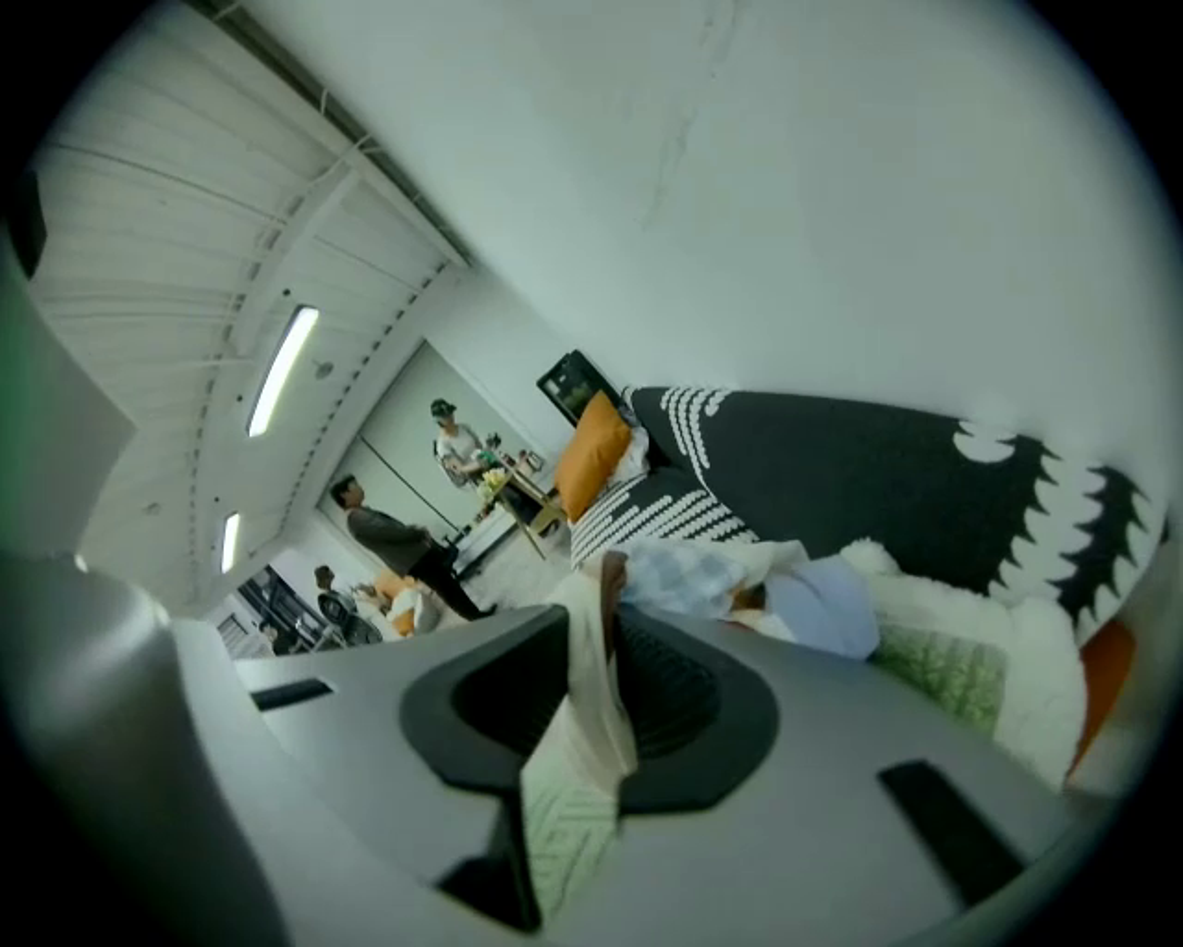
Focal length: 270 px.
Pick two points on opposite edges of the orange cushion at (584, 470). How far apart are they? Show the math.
Physical size ≈ 45.1 cm
Edges: (565, 509), (615, 410)
Size in pixels = √((615 - 565)² + (509 - 410)²) = 111 px
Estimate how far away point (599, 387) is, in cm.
172.0
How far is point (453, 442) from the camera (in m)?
2.061
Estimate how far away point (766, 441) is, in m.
0.312
